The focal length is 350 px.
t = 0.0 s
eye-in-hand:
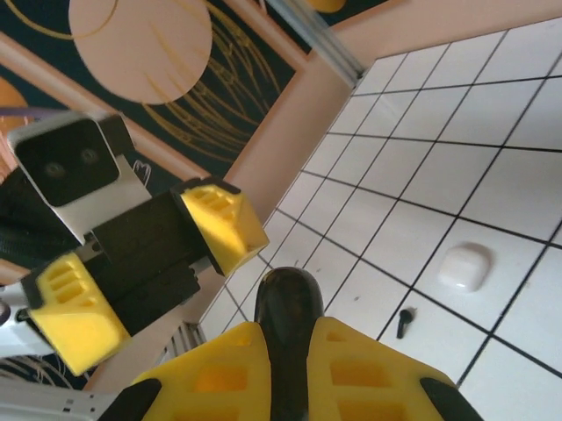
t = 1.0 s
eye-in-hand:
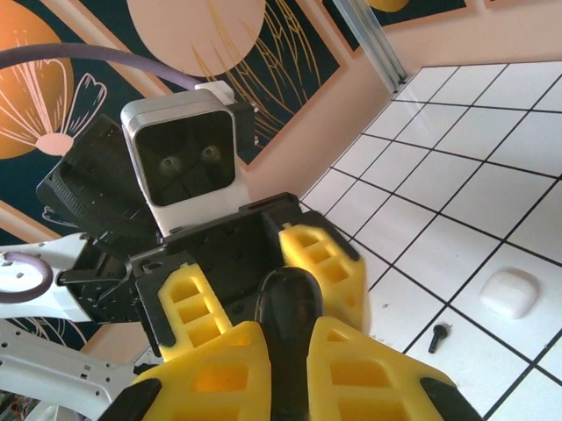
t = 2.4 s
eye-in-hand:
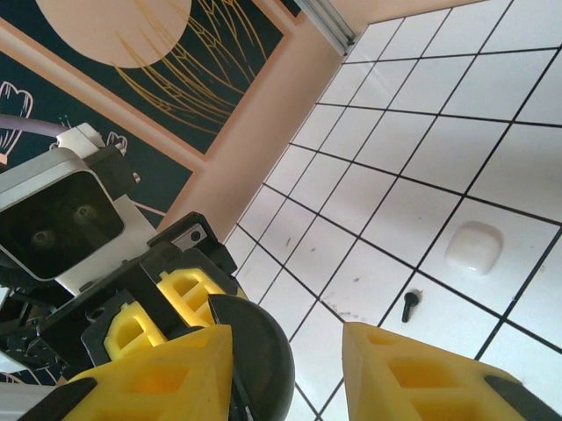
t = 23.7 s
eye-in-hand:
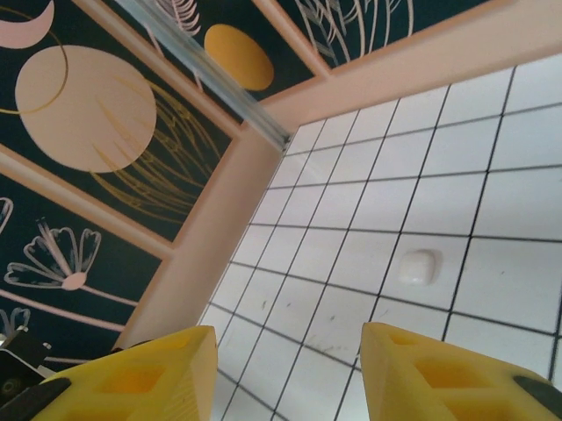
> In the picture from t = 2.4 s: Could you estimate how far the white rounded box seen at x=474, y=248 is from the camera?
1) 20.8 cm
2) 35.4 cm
2) 35.4 cm
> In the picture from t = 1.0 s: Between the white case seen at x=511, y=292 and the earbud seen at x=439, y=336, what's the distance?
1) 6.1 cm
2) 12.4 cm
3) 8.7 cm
3) 8.7 cm
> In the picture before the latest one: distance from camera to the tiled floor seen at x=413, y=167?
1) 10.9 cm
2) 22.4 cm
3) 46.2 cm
3) 46.2 cm
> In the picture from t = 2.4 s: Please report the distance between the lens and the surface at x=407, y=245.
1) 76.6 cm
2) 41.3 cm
2) 41.3 cm
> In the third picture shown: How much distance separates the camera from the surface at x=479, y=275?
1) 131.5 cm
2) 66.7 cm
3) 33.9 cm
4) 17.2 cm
3) 33.9 cm
